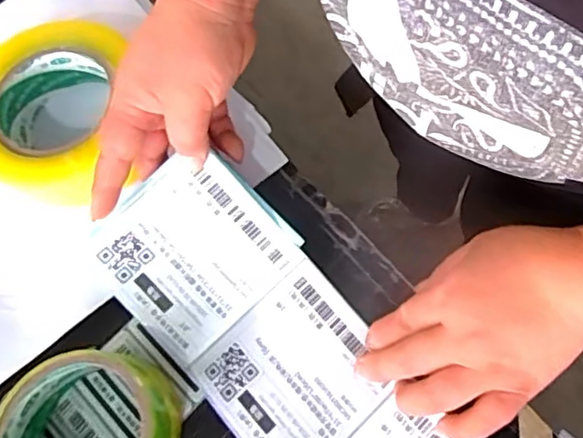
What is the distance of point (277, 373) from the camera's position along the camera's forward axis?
38.9 cm

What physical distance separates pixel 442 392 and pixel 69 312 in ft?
0.806

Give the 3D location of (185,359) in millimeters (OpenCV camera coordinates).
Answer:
(-62, 86, 403)

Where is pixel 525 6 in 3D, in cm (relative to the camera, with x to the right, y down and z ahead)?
(7.7, -7.0, 17.3)

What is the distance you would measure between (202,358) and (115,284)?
72 millimetres

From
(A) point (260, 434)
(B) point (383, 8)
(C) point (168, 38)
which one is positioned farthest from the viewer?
(A) point (260, 434)

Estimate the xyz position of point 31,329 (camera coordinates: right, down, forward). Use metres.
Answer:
(-0.161, 0.066, 0.420)

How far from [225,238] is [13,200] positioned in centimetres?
16.6

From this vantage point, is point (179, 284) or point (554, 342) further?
point (179, 284)

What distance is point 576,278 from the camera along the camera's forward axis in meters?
0.290

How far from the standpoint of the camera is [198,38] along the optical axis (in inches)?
13.10

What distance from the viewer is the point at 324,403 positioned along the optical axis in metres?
0.384

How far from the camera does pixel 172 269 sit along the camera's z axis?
1.298ft

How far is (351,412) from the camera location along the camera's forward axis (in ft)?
1.249

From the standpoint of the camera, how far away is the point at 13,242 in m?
0.444

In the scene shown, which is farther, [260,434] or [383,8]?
[260,434]

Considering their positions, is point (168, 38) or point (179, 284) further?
point (179, 284)

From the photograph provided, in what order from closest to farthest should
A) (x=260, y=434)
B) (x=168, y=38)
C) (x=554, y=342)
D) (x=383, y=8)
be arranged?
(x=383, y=8), (x=554, y=342), (x=168, y=38), (x=260, y=434)

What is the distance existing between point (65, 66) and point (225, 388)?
256mm

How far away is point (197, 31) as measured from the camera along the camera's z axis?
1.094ft

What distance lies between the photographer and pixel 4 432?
1.214 feet

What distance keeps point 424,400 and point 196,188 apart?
0.192 meters

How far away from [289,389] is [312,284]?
0.214 ft
